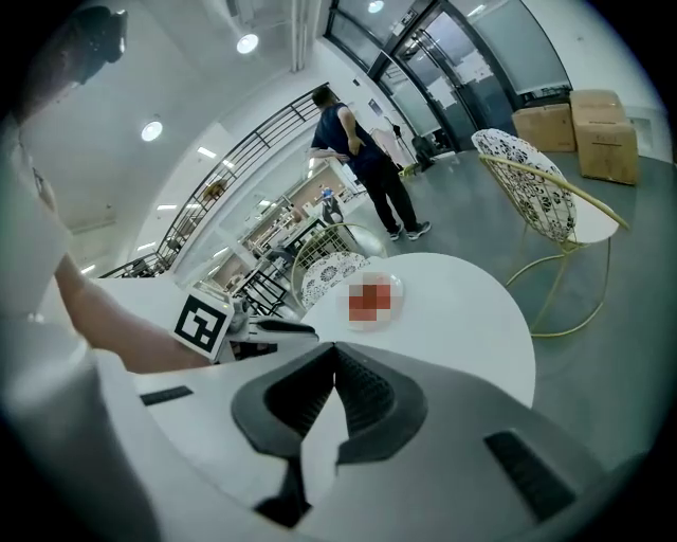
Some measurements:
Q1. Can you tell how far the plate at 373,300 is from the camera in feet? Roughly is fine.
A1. 1 foot.

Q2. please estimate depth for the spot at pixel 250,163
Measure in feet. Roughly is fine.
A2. 12 feet.

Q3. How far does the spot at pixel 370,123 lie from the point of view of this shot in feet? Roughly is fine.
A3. 11 feet.

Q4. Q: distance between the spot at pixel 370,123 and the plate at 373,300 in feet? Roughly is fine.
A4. 17 feet.

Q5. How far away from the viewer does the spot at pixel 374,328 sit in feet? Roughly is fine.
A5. 1 foot.

